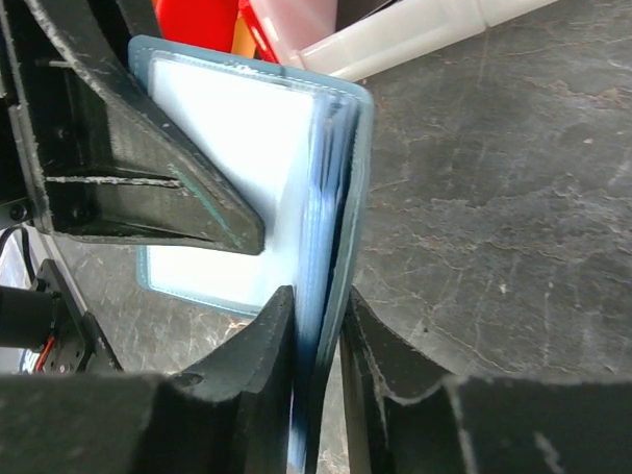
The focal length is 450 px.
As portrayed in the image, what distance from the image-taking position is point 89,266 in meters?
0.499

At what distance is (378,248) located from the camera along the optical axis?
0.841 ft

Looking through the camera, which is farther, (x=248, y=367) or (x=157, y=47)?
(x=157, y=47)

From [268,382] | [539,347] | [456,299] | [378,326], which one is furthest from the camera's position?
[456,299]

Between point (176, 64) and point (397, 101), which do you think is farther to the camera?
point (397, 101)

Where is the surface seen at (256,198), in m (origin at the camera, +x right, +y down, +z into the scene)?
(-0.021, -0.014, 0.159)

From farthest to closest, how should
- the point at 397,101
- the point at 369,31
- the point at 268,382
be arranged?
the point at 397,101, the point at 369,31, the point at 268,382

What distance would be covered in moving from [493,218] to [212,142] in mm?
138

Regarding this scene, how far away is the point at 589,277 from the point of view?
0.604ft

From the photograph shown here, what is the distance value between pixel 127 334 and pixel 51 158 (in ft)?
0.943

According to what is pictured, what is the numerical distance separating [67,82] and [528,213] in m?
0.197

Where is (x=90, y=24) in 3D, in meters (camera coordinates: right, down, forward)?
(-0.075, -0.070, 0.150)

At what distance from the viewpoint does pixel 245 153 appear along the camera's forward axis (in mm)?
154

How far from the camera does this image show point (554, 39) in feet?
0.727

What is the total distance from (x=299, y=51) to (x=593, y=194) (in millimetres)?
180

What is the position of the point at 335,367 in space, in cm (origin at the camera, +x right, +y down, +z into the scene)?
(1.1, 7.4, 25.4)

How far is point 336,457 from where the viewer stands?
23.8 cm

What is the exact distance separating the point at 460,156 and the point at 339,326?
0.526ft

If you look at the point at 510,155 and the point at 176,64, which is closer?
the point at 176,64

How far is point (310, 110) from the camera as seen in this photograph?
0.466 ft

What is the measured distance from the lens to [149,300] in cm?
40.0

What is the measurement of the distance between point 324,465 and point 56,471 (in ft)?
0.782

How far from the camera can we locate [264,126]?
0.149 metres
